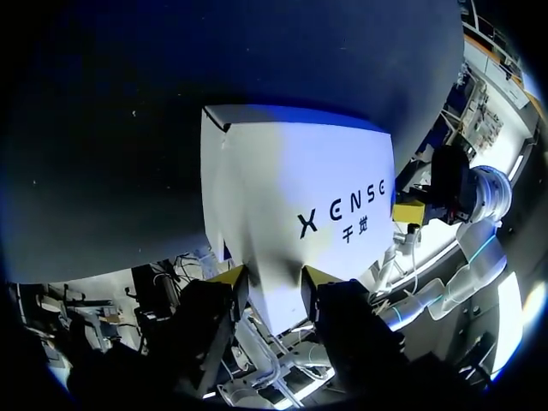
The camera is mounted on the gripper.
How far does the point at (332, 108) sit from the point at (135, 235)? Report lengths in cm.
23.2
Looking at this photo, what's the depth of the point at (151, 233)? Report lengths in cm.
14.8
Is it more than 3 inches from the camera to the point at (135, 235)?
yes
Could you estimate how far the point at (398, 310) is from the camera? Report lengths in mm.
430
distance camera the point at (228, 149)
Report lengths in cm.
8.2
